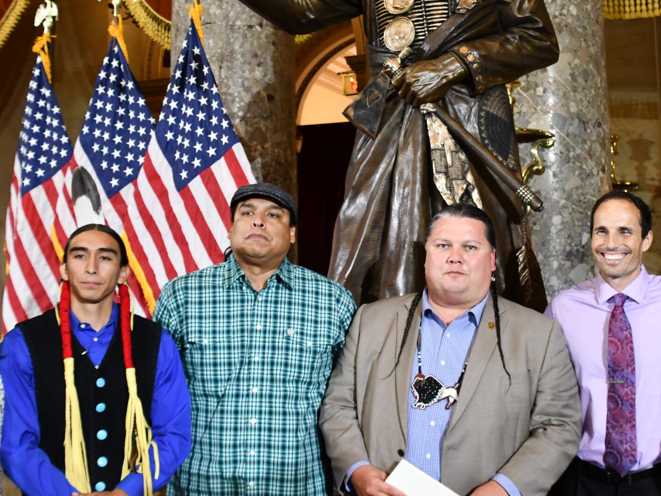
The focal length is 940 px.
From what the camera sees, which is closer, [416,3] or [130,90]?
[416,3]

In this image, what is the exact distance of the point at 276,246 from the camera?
8.58 feet

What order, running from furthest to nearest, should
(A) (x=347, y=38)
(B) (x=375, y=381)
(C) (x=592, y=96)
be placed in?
(A) (x=347, y=38) > (C) (x=592, y=96) > (B) (x=375, y=381)

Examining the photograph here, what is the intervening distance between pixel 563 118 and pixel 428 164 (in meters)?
1.40

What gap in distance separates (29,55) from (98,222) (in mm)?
6033

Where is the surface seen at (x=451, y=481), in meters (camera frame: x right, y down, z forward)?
(0.29, 0.56, 2.27)

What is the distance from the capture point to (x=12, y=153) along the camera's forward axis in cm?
965

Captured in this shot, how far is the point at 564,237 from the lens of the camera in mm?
3933

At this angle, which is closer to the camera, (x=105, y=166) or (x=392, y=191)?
(x=392, y=191)

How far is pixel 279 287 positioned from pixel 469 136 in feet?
2.55

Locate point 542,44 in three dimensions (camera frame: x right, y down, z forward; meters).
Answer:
(0.67, -0.64, 2.90)

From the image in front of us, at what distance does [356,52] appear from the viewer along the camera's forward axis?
341 inches

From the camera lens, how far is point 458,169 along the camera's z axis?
2.87m

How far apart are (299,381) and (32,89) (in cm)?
277

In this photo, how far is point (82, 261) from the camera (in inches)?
97.8

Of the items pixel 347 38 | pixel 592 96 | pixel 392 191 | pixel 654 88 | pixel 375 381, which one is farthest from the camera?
pixel 347 38

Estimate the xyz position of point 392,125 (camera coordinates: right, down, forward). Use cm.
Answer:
(20, -39, 295)

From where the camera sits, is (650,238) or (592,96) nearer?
(650,238)

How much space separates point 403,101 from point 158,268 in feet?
5.59

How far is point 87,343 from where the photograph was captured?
2.49m

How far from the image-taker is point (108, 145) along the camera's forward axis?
14.5ft

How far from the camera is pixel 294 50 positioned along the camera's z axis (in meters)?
5.09

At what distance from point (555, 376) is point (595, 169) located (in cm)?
195
